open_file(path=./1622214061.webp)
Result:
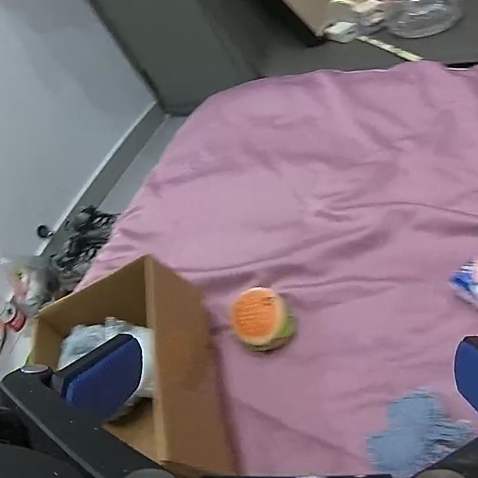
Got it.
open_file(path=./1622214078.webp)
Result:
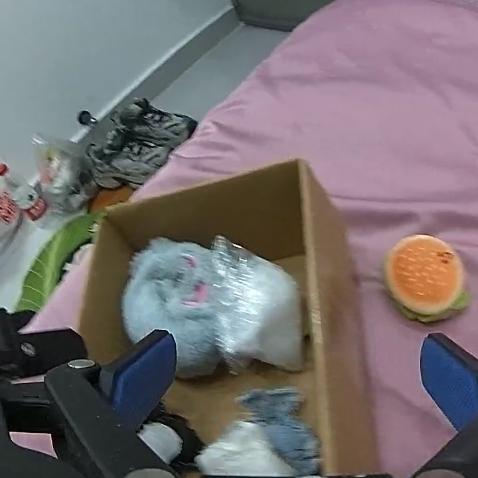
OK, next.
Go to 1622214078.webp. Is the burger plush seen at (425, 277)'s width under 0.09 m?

Yes

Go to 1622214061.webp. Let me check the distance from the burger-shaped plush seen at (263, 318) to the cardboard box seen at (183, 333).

Roughly 0.066 m

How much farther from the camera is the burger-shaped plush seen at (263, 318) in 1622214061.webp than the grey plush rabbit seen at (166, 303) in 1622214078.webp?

0.112 m

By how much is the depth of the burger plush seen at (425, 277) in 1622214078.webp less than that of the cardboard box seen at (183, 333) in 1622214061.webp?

0.085 m

